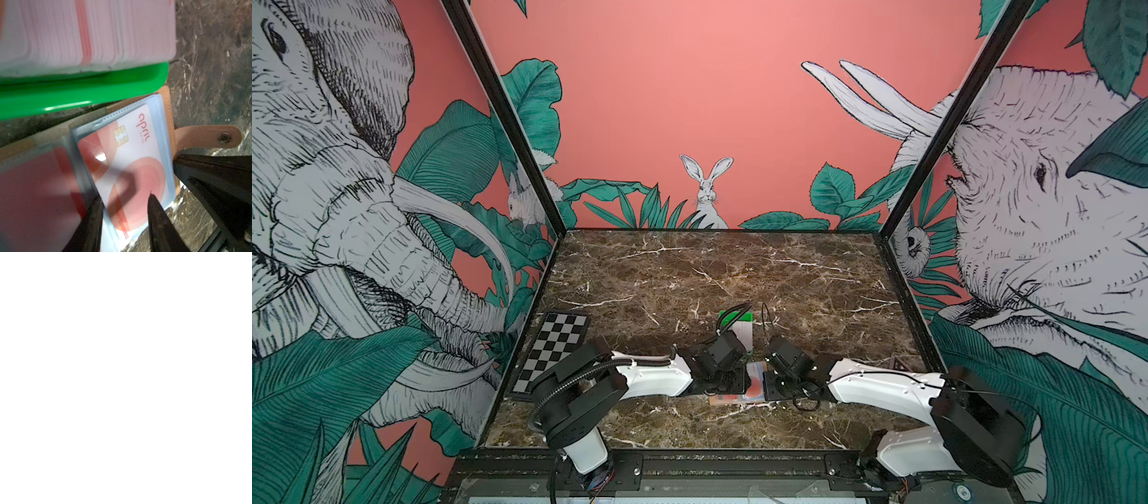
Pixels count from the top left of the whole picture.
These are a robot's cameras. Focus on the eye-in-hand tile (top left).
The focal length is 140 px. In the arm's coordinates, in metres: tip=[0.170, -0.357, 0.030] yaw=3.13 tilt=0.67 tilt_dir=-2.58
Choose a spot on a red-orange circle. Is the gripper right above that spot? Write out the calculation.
Red-orange circle: at (129, 166)
Where the gripper would land: (121, 199)
Offset right in the image ≈ 0.007 m
Offset up in the image ≈ 0.021 m
Image right, in the arm's axes = (cos(yaw), sin(yaw)) = (cos(3.13), sin(3.13)) = (-1.000, 0.012)
Image up, in the arm's axes = (-sin(yaw), cos(yaw)) = (-0.012, -1.000)
Move = offset right · image right + offset up · image up = 0.007 · (-1.000, 0.012) + 0.021 · (-0.012, -1.000) = (-0.007, -0.021) m
Goal = tip + move = (0.170, -0.357) + (-0.007, -0.021) = (0.163, -0.378) m
Length of the move = √((-0.007)² + (-0.021)²) = 0.022 m
Lined up (within 0.02 m)? 0.022 ≥ 0.02, so no
